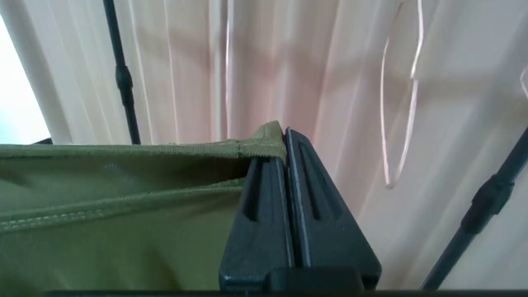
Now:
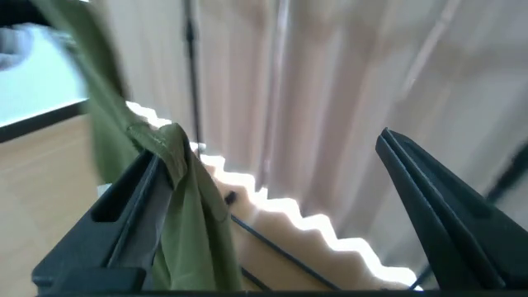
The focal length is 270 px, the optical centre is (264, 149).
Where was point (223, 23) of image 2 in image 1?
[166, 63]
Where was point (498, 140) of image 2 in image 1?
[452, 164]
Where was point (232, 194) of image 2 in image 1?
hidden
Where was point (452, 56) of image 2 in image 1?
[399, 87]
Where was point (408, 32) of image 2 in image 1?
[354, 65]
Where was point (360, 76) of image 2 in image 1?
[313, 110]
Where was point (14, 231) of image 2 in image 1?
out of view
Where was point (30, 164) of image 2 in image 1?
out of view
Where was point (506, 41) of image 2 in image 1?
[445, 71]
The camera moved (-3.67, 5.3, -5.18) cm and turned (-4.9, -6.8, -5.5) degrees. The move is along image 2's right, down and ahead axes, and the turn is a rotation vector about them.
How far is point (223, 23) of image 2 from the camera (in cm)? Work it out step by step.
In image 1: (166, 63)
Lens distortion: small
Corrected for the turn = (166, 63) rotated by (4.9, 6.8, 5.5) degrees = (208, 33)
Shift in x = 208 - 223 = -15 px
Pixels from centre = 208 - 264 = -56 px
Depth = (focal length · move right - pixels from centre · move ahead) / shift = (270 · (-3.67) - (-56) · (-5.18)) / (-15) = (-990.9 - 290.08) / (-15) = -1280.98 / (-15) = 85.4 cm
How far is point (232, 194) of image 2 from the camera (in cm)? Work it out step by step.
In image 1: hidden, so can't triangulate
Estimated depth ≈ 120.4 cm
